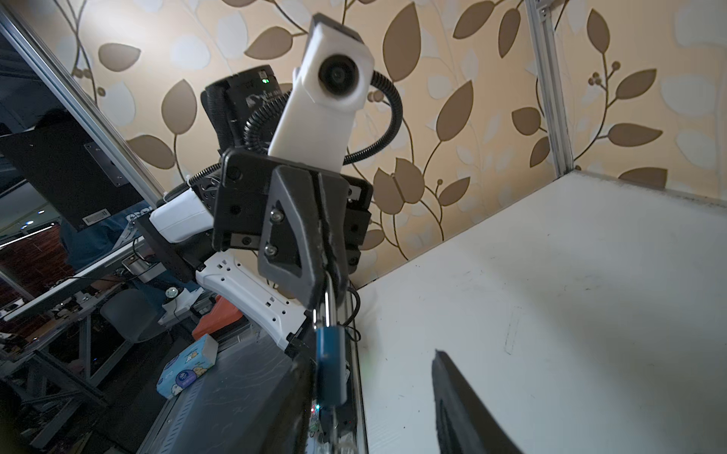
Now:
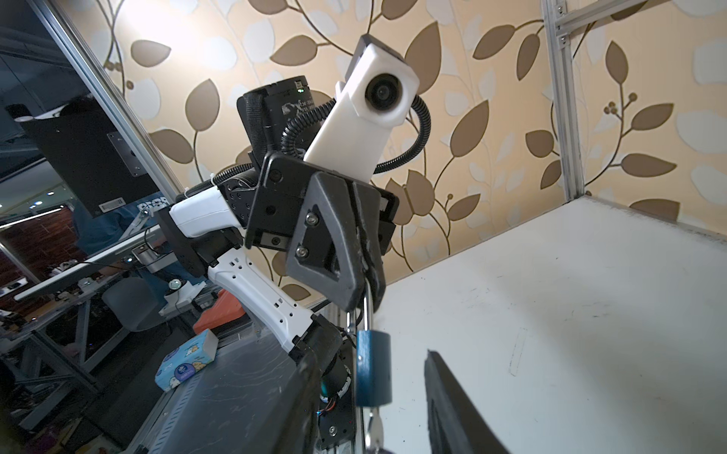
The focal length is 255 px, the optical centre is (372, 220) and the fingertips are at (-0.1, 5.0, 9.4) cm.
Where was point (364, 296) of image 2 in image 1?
[325, 291]
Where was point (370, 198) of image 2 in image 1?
[337, 188]
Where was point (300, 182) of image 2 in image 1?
[261, 177]
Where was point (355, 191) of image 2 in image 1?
[320, 182]
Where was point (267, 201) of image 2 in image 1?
[229, 201]
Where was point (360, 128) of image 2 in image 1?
[319, 115]
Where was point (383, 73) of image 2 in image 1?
[335, 55]
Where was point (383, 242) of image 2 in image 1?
[358, 233]
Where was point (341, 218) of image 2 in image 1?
[302, 212]
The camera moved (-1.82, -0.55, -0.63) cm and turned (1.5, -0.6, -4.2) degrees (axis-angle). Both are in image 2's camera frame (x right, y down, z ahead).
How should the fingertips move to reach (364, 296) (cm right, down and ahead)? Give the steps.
In image 1: (325, 291)
Lens distortion: small
Without the rotation = (325, 291) rotated by (-1.5, 0.6, 4.2) degrees = (322, 295)
Shift in x = 322 − 364 = -42 px
Pixels from centre = 322 − 372 = -50 px
Depth = (focal length × move right − pixels from centre × move ahead) / shift = (255 × (-1.82) − (-50) × (-0.63)) / (-42) = (-464.1 − 31.5) / (-42) = -495.6 / (-42) = 11.8 cm
Right of the camera ≈ -0.4 cm
Down from the camera ≈ 3.3 cm
Offset = (right, down, depth) − fingertips = (-0.4, 3.3, 11.8) − (-0.1, 5.0, 9.4) = (-0.3, -1.7, 2.4) cm
Would the fingertips close on that exact spot? no
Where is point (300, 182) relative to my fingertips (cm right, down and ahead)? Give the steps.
In image 1: (261, 177)
Lens distortion: small
Without the rotation = (261, 177) rotated by (-1.5, 0.6, 4.2) degrees = (268, 176)
Shift in x = 268 − 300 = -32 px
Pixels from centre = 268 − 372 = -104 px
Depth = (focal length × move right − pixels from centre × move ahead) / shift = (255 × (-1.82) − (-104) × (-0.63)) / (-32) = (-464.1 − 65.52) / (-32) = -529.62 / (-32) = 16.6 cm
Right of the camera = (x − centre x) × depth / focal length = (300 − 372) × 16.6 / 255 = -4.7 cm
Down from the camera = (y − centre y) × depth / focal length = (182 − 220) × 16.6 / 255 = -2.5 cm
Offset = (right, down, depth) − fingertips = (-4.7, -2.5, 16.6) − (-0.1, 5.0, 9.4) = (-4.6, -7.5, 7.2) cm
Would the fingertips close on that exact spot? no
